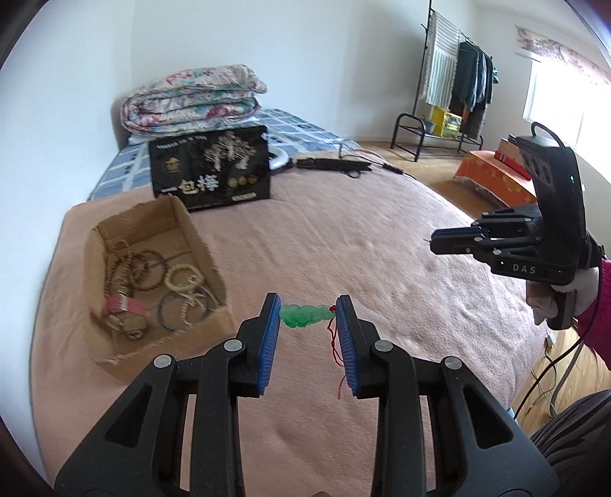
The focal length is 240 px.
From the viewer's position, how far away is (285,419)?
0.180m

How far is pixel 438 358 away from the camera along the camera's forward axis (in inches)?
9.22

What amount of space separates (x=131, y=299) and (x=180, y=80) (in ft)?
3.463

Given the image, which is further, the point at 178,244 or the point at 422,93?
the point at 422,93

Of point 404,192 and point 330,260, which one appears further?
point 404,192

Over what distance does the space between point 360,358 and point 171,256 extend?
338 millimetres

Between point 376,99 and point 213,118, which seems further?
point 376,99

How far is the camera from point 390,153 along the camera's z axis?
6.256 feet

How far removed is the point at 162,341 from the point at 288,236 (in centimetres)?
26.3

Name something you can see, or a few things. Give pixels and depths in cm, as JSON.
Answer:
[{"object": "clothes rack", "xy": [455, 84], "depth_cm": 157.9}, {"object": "black snack bag", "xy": [210, 168], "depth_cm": 40.5}, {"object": "cardboard box", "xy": [210, 265], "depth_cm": 26.1}, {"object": "green jade pendant", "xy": [304, 315], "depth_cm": 12.1}, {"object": "folded floral quilt", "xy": [191, 99], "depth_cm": 87.6}]

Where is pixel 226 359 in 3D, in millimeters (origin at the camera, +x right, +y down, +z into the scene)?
(-27, 40, 70)

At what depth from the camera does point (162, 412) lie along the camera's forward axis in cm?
4.4

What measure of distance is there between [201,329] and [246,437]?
116mm

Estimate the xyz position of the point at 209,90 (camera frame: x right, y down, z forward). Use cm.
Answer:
(-46.2, -71.6, 88.6)

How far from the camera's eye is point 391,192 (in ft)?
1.833

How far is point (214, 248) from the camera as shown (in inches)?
13.86

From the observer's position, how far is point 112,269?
0.898 feet

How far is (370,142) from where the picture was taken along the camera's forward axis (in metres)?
2.102
